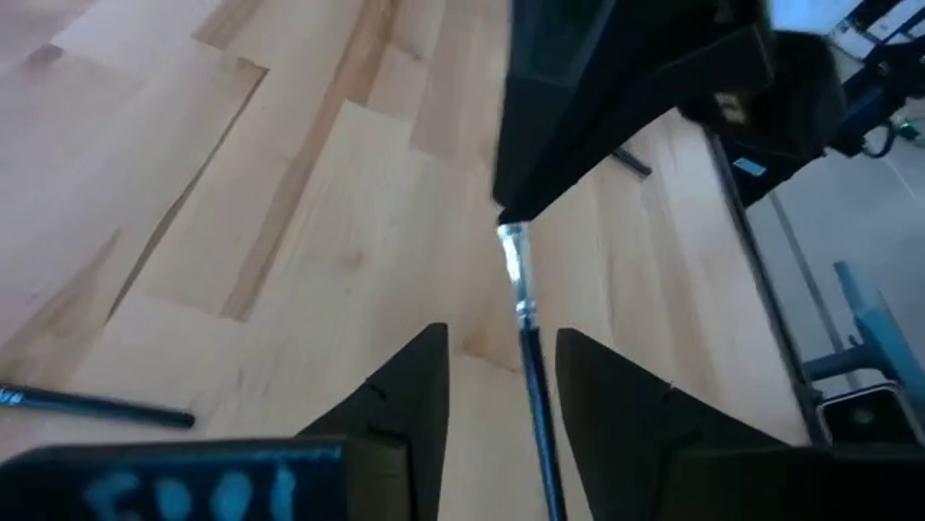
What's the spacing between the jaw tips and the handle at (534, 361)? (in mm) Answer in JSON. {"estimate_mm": 22}
